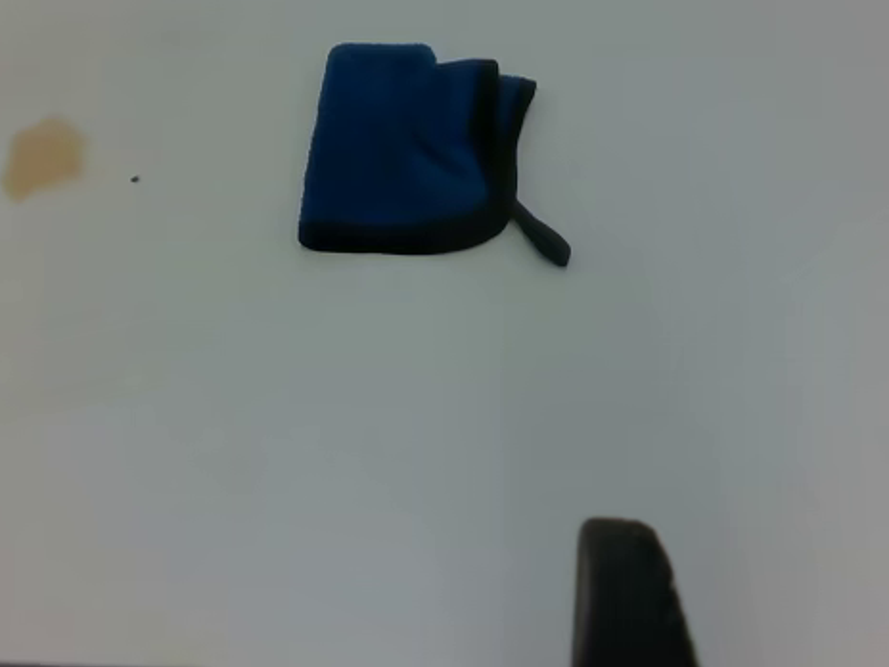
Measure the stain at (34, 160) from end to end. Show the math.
Physical size ≈ 4.5 cm
Edges: (3, 177), (83, 136)
Size in the image = √((83 - 3)² + (177 - 136)²) = 90 px
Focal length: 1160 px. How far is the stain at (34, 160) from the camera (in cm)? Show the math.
Depth = focal length × physical size / size in the image = 1160 × 4.5 / 90 = 58.0 cm
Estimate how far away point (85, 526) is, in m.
0.493
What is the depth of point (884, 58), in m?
0.610
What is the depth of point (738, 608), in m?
0.461
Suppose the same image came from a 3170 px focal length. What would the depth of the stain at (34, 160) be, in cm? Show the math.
Depth = focal length × physical size / size in the image = 3170 × 4.5 / 90 = 158.5 cm
